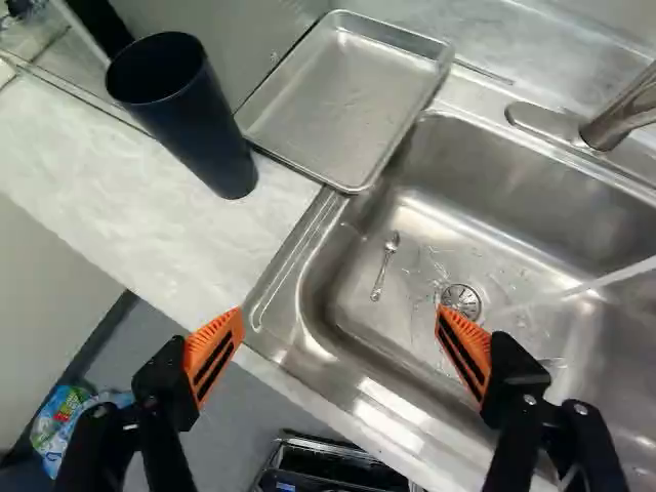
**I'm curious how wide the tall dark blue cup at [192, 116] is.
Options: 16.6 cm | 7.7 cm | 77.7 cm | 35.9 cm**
7.7 cm

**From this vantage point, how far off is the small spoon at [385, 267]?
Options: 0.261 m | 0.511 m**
0.511 m

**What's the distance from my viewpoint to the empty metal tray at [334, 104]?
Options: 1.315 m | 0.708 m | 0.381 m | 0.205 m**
0.381 m

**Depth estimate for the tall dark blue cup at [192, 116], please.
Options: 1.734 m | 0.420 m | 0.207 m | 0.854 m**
0.207 m

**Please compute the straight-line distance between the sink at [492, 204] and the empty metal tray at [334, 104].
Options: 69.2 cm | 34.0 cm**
34.0 cm

